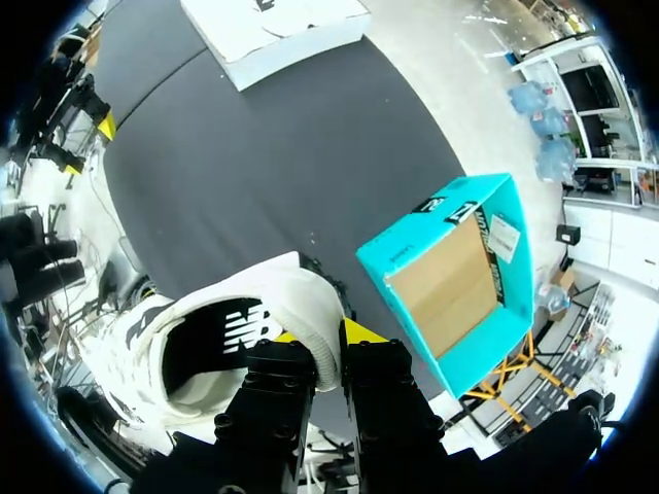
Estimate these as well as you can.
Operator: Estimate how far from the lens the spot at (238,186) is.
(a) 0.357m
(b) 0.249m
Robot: a
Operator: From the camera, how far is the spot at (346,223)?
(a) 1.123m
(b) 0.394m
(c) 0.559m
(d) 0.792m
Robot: b
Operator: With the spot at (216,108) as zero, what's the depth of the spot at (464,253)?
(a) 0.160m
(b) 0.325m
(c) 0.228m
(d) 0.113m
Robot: d
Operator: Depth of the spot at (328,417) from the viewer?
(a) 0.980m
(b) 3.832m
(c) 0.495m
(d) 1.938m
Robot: c
